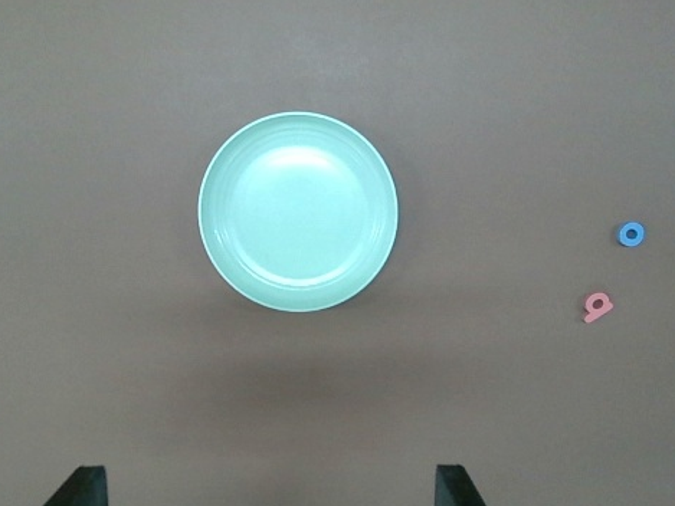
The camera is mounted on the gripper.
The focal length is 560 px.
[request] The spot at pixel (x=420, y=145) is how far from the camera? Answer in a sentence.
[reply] The photo places the spot at pixel (x=420, y=145) at a depth of 56.8 cm.
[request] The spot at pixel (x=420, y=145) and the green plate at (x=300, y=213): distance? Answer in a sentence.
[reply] The actual distance between the spot at pixel (x=420, y=145) and the green plate at (x=300, y=213) is close to 13.9 cm.
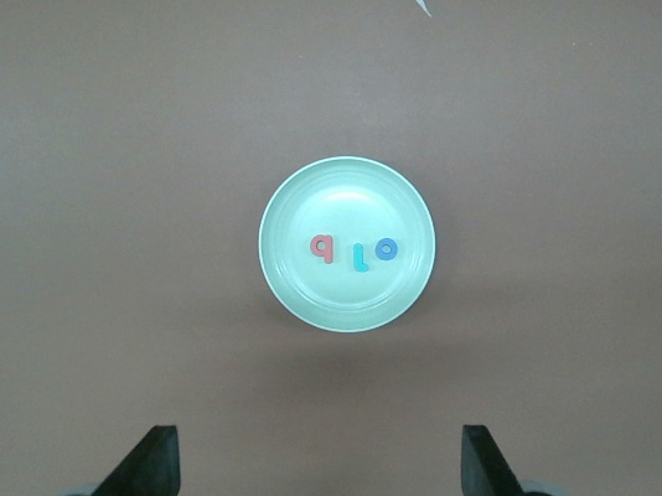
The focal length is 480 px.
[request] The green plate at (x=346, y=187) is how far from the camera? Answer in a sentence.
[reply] The photo places the green plate at (x=346, y=187) at a depth of 54.5 cm.
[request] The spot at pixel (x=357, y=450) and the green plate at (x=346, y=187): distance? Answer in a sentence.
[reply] The actual distance between the spot at pixel (x=357, y=450) and the green plate at (x=346, y=187) is close to 32.0 cm.
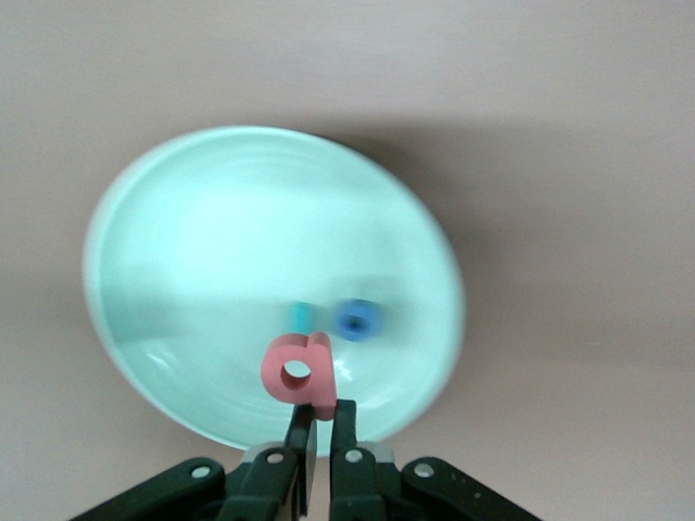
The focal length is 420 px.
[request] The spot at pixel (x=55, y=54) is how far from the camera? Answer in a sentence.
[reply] The photo places the spot at pixel (x=55, y=54) at a depth of 20.3 cm.
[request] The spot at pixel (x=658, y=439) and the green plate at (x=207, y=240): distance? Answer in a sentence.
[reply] The actual distance between the spot at pixel (x=658, y=439) and the green plate at (x=207, y=240) is close to 30.5 cm.
